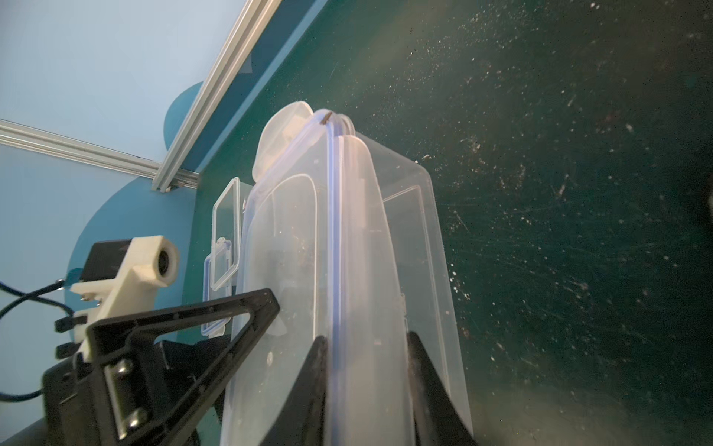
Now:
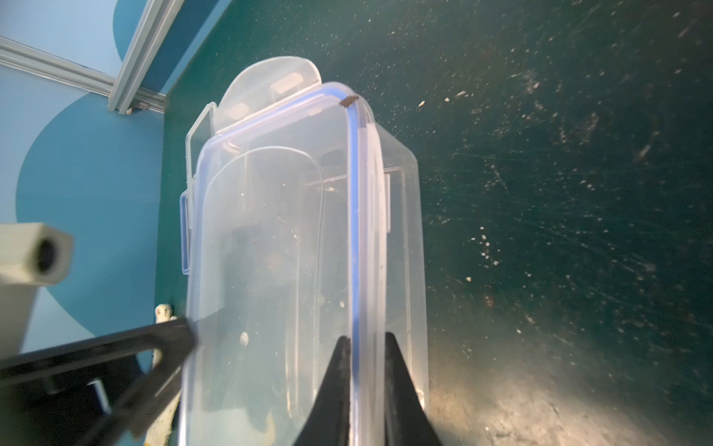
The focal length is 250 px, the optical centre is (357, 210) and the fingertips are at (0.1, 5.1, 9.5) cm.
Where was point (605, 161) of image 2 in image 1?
[536, 200]
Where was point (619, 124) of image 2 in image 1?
[540, 171]
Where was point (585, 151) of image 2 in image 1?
[520, 194]
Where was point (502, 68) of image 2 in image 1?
[453, 135]
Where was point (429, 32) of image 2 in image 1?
[399, 113]
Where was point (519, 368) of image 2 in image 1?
[498, 397]
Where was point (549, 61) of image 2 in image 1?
[484, 128]
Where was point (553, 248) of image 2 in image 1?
[508, 277]
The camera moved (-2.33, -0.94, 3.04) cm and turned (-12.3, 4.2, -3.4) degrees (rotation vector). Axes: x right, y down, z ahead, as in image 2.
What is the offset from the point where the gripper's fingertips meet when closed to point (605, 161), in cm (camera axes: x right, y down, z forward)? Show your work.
Same point in image 1: (536, 200)
Lens distortion: small
With the camera's turn undone = (536, 200) rotated by (12.3, -4.2, 3.4) degrees = (516, 157)
Disparity in x = 516 - 605 = -89 px
Pixels from centre = 516 - 357 = 159 px
Depth = (focal length × move right - pixels from centre × move ahead) / disparity = (250 × (-2.33) - 159 × 3.04) / (-89) = (-582.5 - 483.36) / (-89) = -1065.86 / (-89) = 12.0 cm
Right of the camera ≈ 11.9 cm
Down from the camera ≈ -2.1 cm
From the fingertips = (right, down, depth) - fingertips = (11.9, -2.1, 12.0) - (0.1, 5.1, 9.5) = (11.8, -7.2, 2.5) cm
Is that point where the fingertips would close? no
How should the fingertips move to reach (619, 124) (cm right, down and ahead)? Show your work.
Same point in image 1: (540, 171)
Lens distortion: small
With the camera's turn undone = (540, 171) rotated by (12.3, -4.2, 3.4) degrees = (525, 128)
Disparity in x = 525 - 619 = -94 px
Pixels from centre = 525 - 357 = 168 px
Depth = (focal length × move right - pixels from centre × move ahead) / disparity = (250 × (-2.33) - 168 × 3.04) / (-94) = (-582.5 - 510.72) / (-94) = -1093.22 / (-94) = 11.6 cm
Right of the camera ≈ 12.2 cm
Down from the camera ≈ -3.7 cm
From the fingertips = (right, down, depth) - fingertips = (12.2, -3.7, 11.6) - (0.1, 5.1, 9.5) = (12.1, -8.8, 2.1) cm
Is that point where the fingertips would close? no
